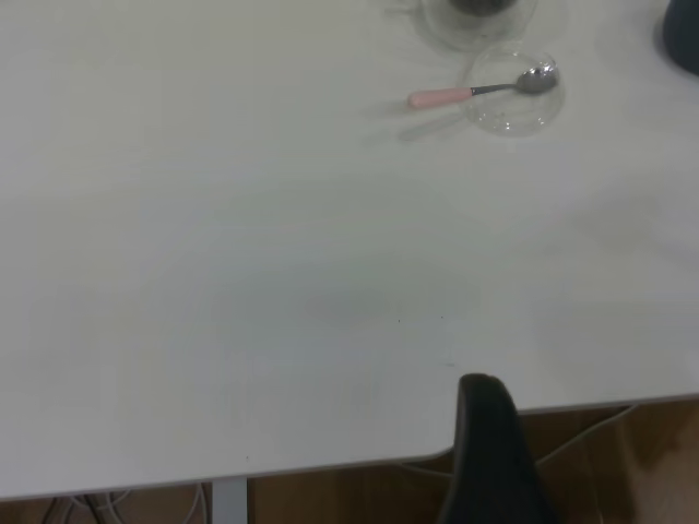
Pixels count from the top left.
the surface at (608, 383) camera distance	18 in
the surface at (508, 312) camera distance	19 in
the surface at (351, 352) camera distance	19 in
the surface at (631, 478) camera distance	59 in
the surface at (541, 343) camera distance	19 in
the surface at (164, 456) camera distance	18 in
